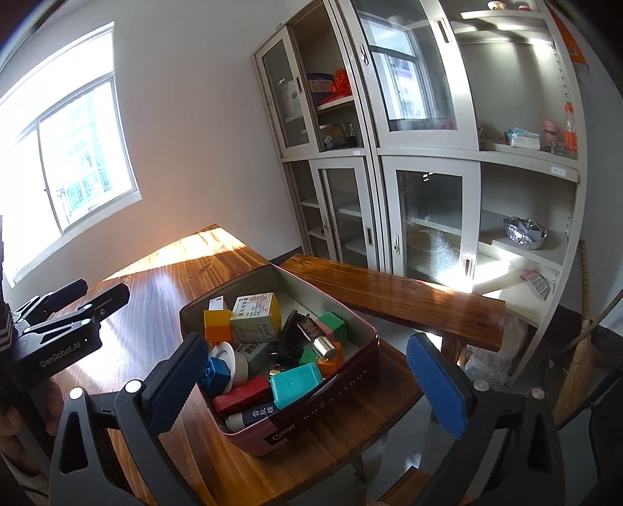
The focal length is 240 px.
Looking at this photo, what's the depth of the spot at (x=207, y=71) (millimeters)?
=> 1082 millimeters
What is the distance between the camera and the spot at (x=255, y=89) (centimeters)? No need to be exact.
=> 129 centimeters
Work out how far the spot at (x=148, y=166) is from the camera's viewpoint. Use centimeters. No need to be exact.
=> 113 centimeters
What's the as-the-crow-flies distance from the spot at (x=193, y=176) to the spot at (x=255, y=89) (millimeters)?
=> 744 millimeters
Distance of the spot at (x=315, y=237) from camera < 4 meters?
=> Yes
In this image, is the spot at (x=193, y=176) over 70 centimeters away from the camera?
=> Yes
